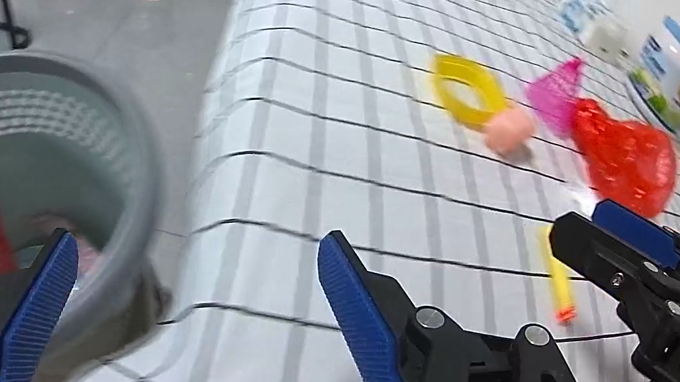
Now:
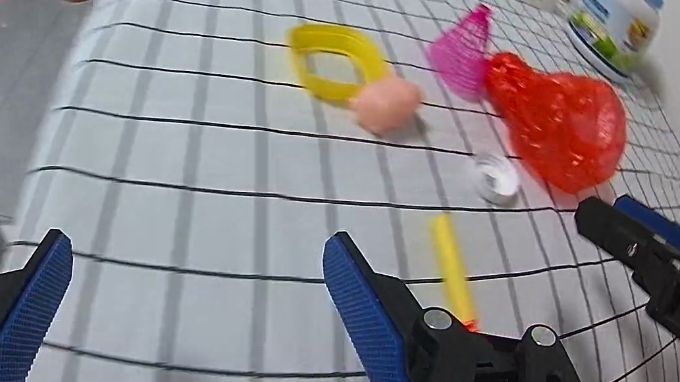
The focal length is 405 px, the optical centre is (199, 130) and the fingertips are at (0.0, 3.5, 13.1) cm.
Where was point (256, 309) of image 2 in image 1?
[433, 286]
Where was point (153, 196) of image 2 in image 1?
[348, 187]
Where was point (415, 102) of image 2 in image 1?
[528, 133]
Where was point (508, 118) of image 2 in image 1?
[588, 155]
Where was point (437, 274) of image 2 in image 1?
[546, 271]
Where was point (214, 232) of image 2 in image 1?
[401, 222]
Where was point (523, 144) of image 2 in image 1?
[599, 178]
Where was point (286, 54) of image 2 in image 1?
[426, 78]
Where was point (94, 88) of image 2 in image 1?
[278, 84]
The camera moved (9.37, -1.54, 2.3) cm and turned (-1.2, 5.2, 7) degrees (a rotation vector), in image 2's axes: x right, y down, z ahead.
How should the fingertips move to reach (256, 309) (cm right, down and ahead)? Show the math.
Same point in image 1: (433, 286)
Lens distortion: too large to triangulate
Depth ≈ 16.8 cm
Right of the camera ≈ 2.5 cm
Down from the camera ≈ 8.1 cm
From the fingertips = (right, down, depth) − fingertips = (2.5, 8.1, 16.8) − (0.0, 3.5, 13.1) = (2.5, 4.6, 3.7) cm
Would the fingertips close on that exact spot? no
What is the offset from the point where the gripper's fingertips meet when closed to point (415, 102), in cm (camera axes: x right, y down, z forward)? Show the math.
Same point in image 1: (528, 133)
Lens distortion: too large to triangulate
Depth ≈ 23.2 cm
Right of the camera ≈ 13.8 cm
Down from the camera ≈ -1.8 cm
From the fingertips = (right, down, depth) − fingertips = (13.8, -1.8, 23.2) − (0.0, 3.5, 13.1) = (13.8, -5.3, 10.1) cm
Would the fingertips close on that exact spot? no
